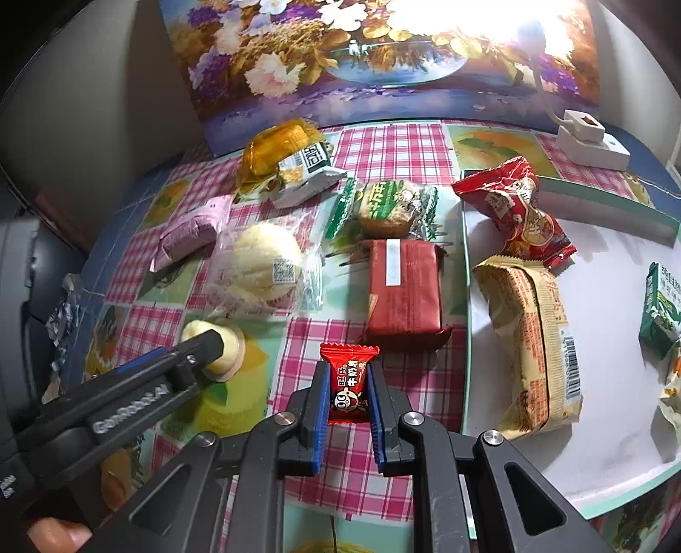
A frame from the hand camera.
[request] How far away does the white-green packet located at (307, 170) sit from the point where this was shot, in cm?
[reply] 21.3
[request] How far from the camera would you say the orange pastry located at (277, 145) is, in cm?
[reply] 24.6
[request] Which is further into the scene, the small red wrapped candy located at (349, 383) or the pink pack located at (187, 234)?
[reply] pink pack
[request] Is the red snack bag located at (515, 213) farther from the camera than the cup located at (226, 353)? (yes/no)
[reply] No.
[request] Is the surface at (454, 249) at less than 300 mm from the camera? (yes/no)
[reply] Yes.
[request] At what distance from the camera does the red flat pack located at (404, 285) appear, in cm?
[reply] 14.4
